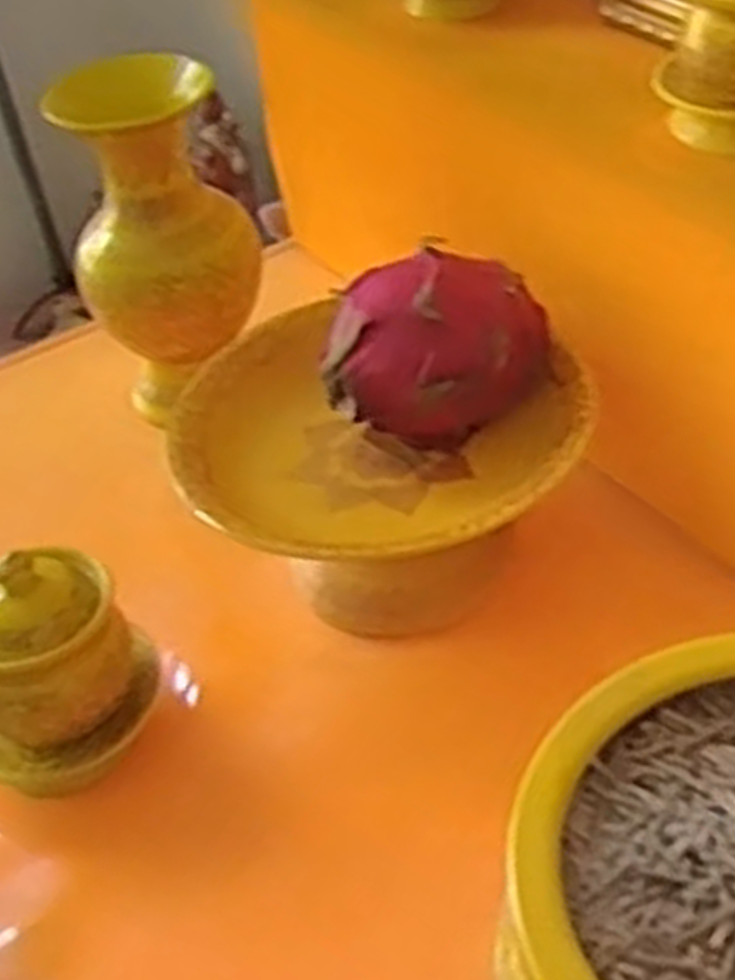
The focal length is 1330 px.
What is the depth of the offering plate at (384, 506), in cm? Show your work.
Endpoints: (560, 346), (343, 632)
Real size: about 18.2 cm
Size in pixels = sqrt((560 - 343)^2 + (632 - 346)^2) = 359 px
Depth = focal length * real size / size in pixels = 1330 * 18.2 / 359 = 67.4 cm
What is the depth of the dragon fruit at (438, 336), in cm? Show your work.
Endpoints: (324, 349), (553, 348)
Real size: about 11.1 cm
Size in pixels = sqrt((553 - 324)^2 + (349 - 348)^2) = 229 px
Depth = focal length * real size / size in pixels = 1330 * 11.1 / 229 = 64.5 cm
